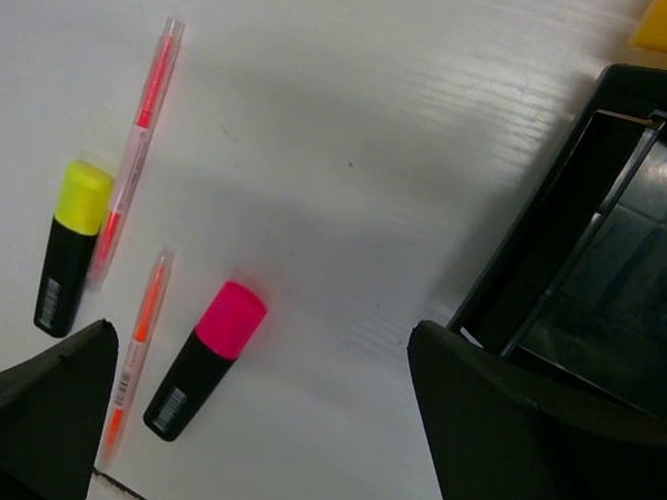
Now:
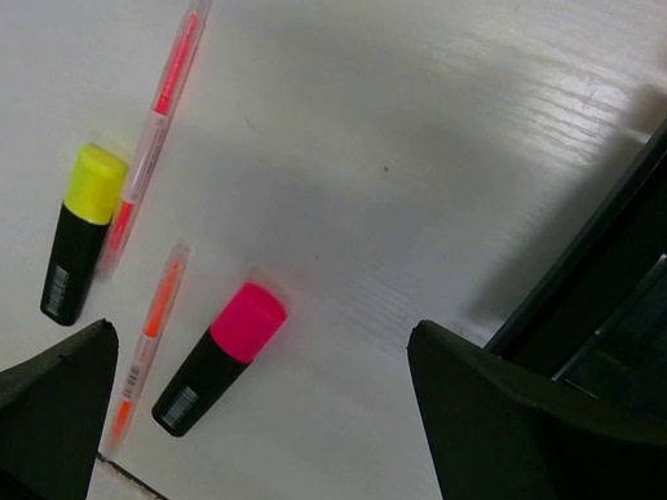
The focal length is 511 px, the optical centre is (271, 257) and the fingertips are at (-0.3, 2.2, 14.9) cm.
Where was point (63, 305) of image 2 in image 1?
[56, 317]
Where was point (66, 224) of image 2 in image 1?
[57, 236]
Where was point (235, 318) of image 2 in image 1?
[220, 316]
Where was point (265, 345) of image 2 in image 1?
[249, 340]
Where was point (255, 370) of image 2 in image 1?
[241, 368]
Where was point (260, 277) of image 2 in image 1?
[241, 275]
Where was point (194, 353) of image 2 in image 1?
[182, 354]
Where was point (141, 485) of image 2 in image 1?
[135, 496]
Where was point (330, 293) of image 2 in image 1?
[307, 286]
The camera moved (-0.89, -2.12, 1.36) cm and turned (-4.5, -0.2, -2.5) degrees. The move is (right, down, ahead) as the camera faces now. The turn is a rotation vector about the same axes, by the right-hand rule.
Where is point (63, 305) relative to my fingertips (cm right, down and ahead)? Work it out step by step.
In image 1: (56, 317)
Lens distortion: small
With the camera's turn undone = (56, 317) rotated by (4.5, 0.2, 2.5) degrees = (58, 267)
Parallax in y = 267 - 305 = -38 px
Pixels from centre = 267 - 257 = 10 px
Depth = (focal length × move down - pixels from centre × move ahead) / parallax = (511 × (-2.12) - 10 × 1.36) / (-38) = (-1083.32 - 13.6) / (-38) = -1096.92 / (-38) = 28.9 cm
Right of the camera = (x - centre x) × depth / focal length = (63 - 271) × 28.9 / 511 = -11.8 cm
Down from the camera = (y - centre y) × depth / focal length = (305 - 257) × 28.9 / 511 = 2.7 cm
Offset = (right, down, depth) - fingertips = (-11.8, 2.7, 28.9) - (-0.3, 2.2, 14.9) = (-11.5, 0.5, 14.0) cm
Between the fingers? no
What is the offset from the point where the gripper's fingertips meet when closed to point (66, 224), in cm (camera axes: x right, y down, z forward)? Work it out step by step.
In image 1: (57, 236)
Lens distortion: small
With the camera's turn undone = (57, 236) rotated by (4.5, 0.2, 2.5) degrees = (60, 186)
Parallax in y = 186 - 224 = -38 px
Pixels from centre = 186 - 257 = -71 px
Depth = (focal length × move down - pixels from centre × move ahead) / parallax = (511 × (-2.12) - (-71) × 1.36) / (-38) = (-1083.32 - (-96.56)) / (-38) = -986.76 / (-38) = 26.0 cm
Right of the camera = (x - centre x) × depth / focal length = (66 - 271) × 26.0 / 511 = -10.4 cm
Down from the camera = (y - centre y) × depth / focal length = (224 - 257) × 26.0 / 511 = -1.7 cm
Offset = (right, down, depth) - fingertips = (-10.4, -1.7, 26.0) - (-0.3, 2.2, 14.9) = (-10.1, -3.9, 11.1) cm
Between the fingers? no
